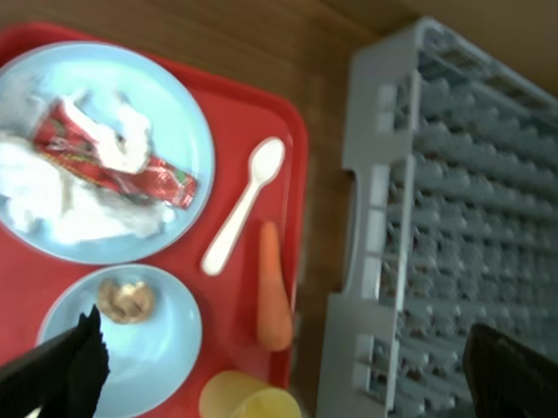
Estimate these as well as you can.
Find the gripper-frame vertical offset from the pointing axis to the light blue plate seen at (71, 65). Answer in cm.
Up by 4.3 centimetres
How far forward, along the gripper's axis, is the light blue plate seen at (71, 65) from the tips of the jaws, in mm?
About 265 millimetres
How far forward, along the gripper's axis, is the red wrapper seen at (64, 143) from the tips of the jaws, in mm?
About 219 millimetres
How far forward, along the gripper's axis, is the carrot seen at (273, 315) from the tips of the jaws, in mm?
About 224 millimetres
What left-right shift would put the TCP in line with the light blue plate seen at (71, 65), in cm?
Left by 18.0 centimetres
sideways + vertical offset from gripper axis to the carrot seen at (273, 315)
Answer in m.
Left by 0.012 metres; down by 0.190 metres
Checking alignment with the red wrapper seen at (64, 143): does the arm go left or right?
Left
